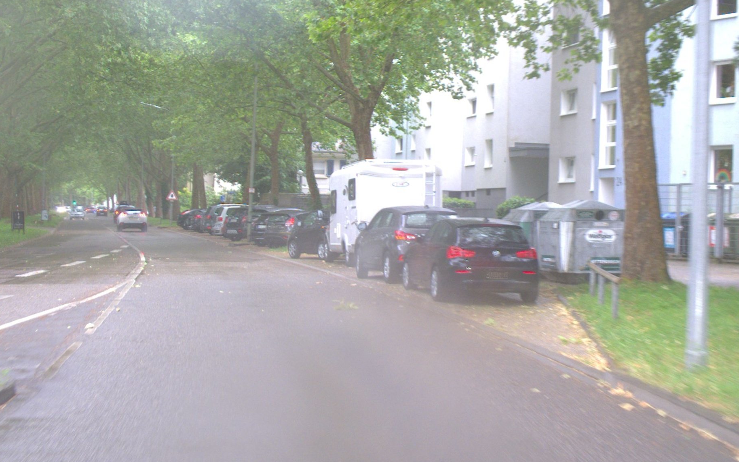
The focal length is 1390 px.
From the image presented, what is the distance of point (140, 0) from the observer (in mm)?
42211

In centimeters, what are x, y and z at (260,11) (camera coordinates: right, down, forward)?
(-383, -768, 4875)

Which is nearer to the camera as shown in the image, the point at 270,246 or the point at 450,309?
the point at 450,309

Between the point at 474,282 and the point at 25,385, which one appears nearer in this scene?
the point at 25,385

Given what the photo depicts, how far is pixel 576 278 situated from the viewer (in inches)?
1039

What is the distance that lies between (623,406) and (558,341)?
5.04m

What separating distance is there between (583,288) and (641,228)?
5.32ft

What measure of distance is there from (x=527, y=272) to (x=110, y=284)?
7.60 m

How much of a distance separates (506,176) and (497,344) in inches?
2132

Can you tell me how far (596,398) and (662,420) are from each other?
1028 millimetres

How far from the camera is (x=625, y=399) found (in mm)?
11107

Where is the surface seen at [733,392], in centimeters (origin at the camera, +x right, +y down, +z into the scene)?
(266, 117, 1013)

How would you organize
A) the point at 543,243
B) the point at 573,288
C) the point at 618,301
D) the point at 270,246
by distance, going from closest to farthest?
the point at 618,301 < the point at 573,288 < the point at 543,243 < the point at 270,246

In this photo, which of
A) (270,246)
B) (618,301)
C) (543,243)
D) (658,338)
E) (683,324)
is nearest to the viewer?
(658,338)

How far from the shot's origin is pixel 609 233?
26007 millimetres

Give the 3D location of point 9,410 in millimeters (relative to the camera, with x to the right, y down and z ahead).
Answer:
(-2607, 1289, 10026)

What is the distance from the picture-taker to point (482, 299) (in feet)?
76.3

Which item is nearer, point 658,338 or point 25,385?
point 25,385

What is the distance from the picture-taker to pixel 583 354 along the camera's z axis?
14.2m

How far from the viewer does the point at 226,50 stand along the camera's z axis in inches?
2451

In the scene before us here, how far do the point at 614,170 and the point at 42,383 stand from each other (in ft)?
132

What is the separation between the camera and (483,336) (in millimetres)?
16267

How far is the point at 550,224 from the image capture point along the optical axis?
28357mm
